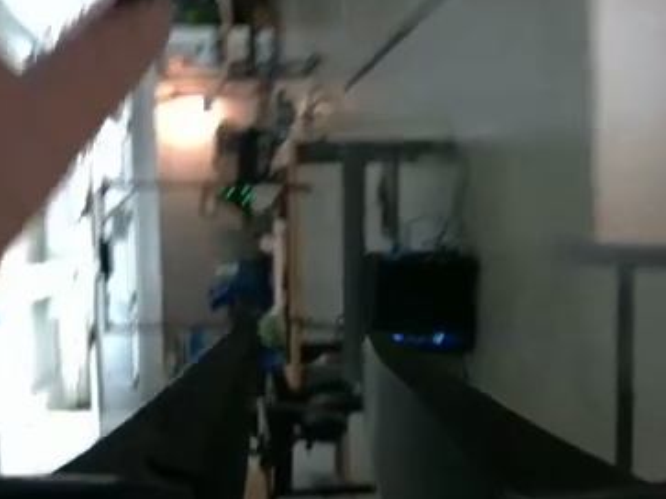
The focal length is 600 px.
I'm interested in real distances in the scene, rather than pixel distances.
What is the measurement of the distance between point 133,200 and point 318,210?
6.380 feet

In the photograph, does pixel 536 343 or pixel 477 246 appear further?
pixel 477 246

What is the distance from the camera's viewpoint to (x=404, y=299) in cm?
283.4

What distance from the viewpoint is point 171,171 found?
14.757ft

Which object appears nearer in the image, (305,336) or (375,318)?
(375,318)

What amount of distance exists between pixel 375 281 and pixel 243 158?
120.1cm

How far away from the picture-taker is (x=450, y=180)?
3.06 metres

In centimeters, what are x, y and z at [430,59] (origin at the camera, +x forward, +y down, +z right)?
(327.6, -101.5, 50.9)

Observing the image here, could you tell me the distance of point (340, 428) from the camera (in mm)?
3340

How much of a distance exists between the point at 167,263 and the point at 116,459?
14.947 ft

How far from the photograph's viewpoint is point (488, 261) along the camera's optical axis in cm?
272.8

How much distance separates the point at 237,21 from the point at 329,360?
2984 mm

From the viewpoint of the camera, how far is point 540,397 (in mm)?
2389

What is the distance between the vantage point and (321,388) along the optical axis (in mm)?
3148

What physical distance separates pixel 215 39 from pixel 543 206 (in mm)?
3281

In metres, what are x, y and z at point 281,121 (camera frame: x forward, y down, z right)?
(4.750, -1.016, -0.420)

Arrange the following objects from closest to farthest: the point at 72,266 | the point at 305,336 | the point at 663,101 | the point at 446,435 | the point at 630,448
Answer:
1. the point at 446,435
2. the point at 663,101
3. the point at 630,448
4. the point at 305,336
5. the point at 72,266

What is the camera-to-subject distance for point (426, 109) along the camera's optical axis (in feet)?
10.96

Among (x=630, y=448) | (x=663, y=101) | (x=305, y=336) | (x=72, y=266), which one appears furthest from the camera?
(x=72, y=266)

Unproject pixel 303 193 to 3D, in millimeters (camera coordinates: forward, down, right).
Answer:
(3058, -285, -158)

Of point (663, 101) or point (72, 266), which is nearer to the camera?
point (663, 101)

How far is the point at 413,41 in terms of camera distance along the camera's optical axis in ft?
11.41

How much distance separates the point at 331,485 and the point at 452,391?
3.47 metres
